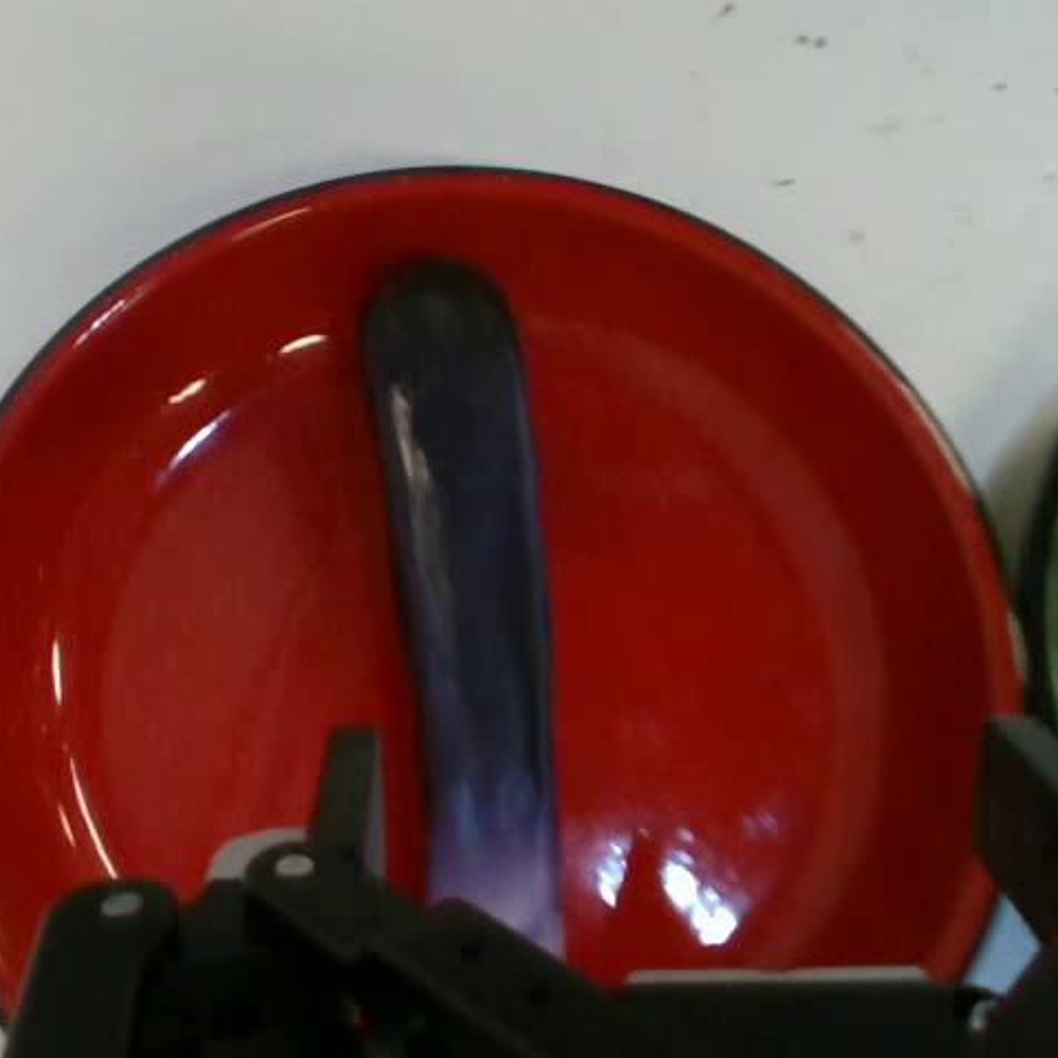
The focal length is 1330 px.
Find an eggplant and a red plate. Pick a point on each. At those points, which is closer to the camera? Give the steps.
Eggplant: at (468, 598), depth ≈ 29.3 cm
Red plate: at (164, 664), depth ≈ 32.4 cm
Depths: 29.3 < 32.4
Closer to the camera: eggplant
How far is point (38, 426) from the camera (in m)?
0.32
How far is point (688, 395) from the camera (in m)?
0.34
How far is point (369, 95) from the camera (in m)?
0.38
